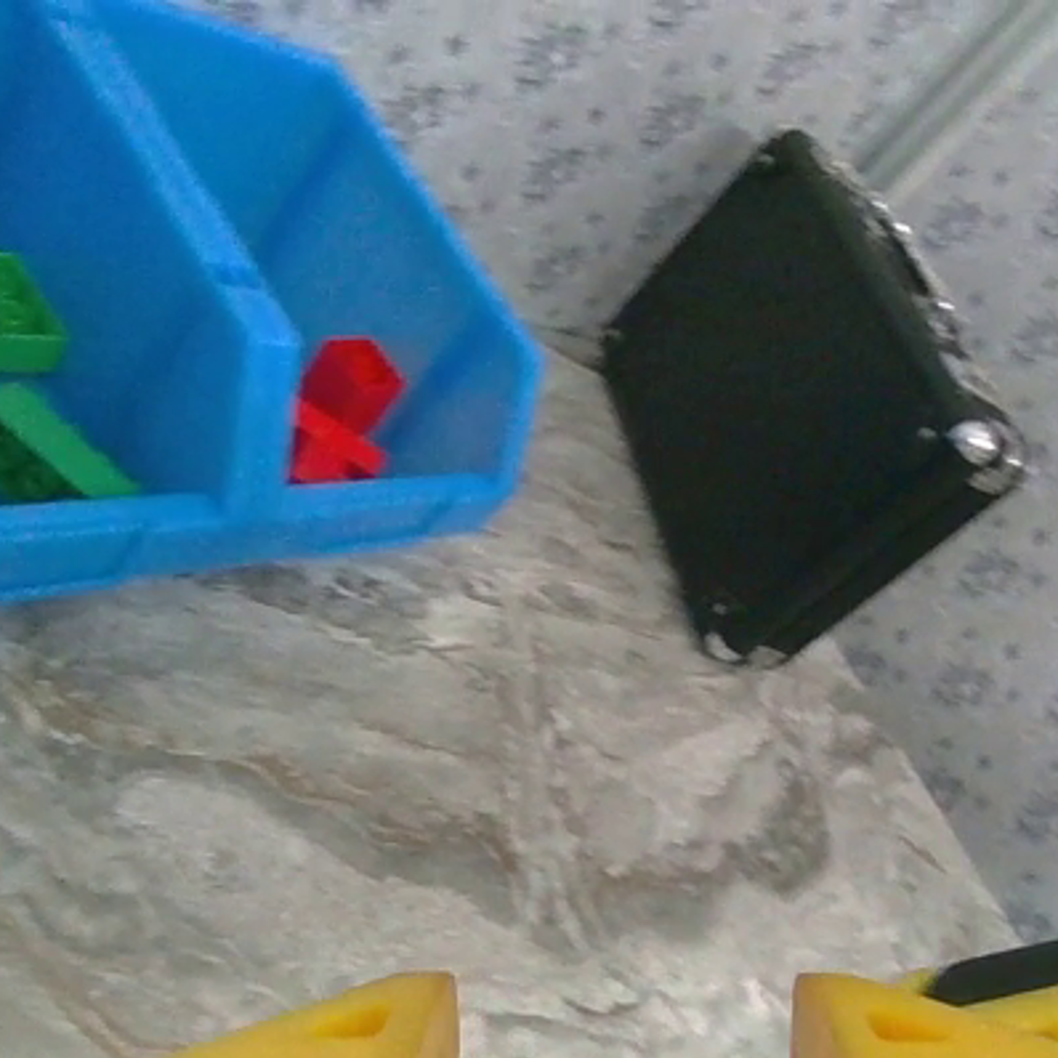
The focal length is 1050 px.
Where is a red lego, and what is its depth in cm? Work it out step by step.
Location: (352, 384)
Edges: (316, 354), (387, 410)
Apparent size = √((387 − 316)² + (410 − 354)²) = 90 px
Real size ≈ 4.2 cm
Distance from the camera = focal length × real size ÷ apparent size = 1050 × 4.2 ÷ 90 = 49.0 cm
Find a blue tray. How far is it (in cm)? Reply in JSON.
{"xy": [192, 179], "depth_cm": 38.5}
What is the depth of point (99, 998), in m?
0.314
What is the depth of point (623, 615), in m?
0.613
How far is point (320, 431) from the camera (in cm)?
47.2
